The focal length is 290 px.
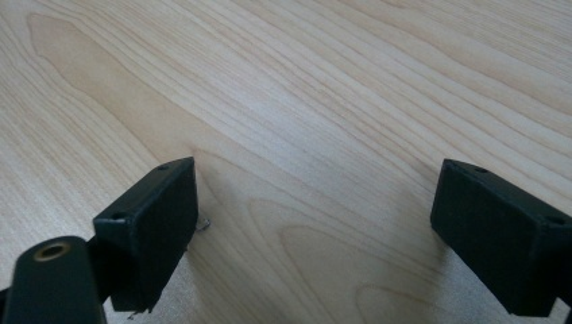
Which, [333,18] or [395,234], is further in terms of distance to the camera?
[333,18]

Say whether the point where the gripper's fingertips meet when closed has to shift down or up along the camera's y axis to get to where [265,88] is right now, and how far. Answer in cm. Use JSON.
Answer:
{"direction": "up", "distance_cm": 3.9}

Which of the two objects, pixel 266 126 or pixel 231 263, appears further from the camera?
pixel 266 126

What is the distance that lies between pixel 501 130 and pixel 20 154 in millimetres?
191

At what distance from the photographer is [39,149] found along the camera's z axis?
0.115 meters

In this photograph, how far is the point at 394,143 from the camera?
115 millimetres

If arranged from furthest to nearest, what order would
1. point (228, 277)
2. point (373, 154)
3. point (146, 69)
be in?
point (146, 69) > point (373, 154) > point (228, 277)

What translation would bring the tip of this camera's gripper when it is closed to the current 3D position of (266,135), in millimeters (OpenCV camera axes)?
(-16, -17, 4)

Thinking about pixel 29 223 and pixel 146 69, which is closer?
pixel 29 223

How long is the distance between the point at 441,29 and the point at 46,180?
0.186 m

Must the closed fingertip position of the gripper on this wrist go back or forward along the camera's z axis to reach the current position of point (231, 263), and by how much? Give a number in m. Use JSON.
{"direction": "back", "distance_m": 0.018}

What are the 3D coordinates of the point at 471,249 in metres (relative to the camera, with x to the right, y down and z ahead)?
(0.047, 0.022, 0.074)

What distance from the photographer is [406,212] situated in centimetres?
10.2

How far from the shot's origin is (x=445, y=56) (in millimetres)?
137

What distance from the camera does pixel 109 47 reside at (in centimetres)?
14.1

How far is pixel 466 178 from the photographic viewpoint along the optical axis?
0.250ft

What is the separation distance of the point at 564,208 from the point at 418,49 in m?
0.086

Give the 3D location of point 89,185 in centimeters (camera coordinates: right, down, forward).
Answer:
(-7.2, 0.9, 10.7)

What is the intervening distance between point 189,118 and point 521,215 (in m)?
0.111

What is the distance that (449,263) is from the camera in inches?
3.68

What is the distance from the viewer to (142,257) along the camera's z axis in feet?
0.198

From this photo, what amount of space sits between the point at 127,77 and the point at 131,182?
0.054m

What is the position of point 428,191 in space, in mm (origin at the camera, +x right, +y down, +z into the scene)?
(51, 11, 105)

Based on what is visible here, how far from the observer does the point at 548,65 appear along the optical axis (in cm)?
13.4

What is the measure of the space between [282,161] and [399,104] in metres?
0.056

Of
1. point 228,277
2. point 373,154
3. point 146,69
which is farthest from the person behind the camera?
point 146,69

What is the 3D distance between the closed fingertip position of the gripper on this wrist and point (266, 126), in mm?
27
